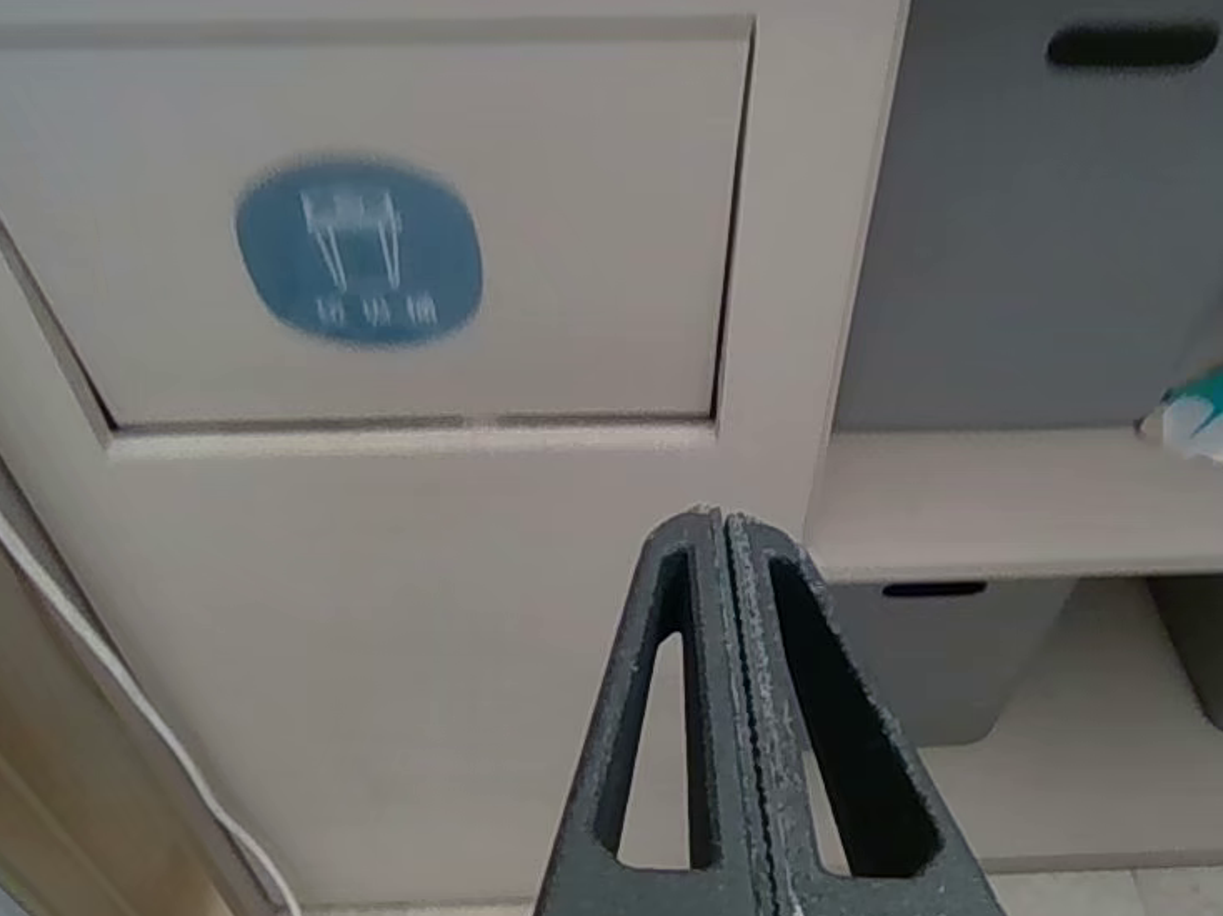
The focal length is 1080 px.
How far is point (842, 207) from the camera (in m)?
0.454
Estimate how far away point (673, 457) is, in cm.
56.0
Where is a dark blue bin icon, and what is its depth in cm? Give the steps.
Position in the image: (360, 252)
Opposite edges: (242, 252), (479, 252)
Apparent size = 479 - 242 = 237 px
Physical size ≈ 10.0 cm
Distance from the camera = focal length * physical size / apparent size = 1080 * 10.0 / 237 = 45.6 cm
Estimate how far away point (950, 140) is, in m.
0.548
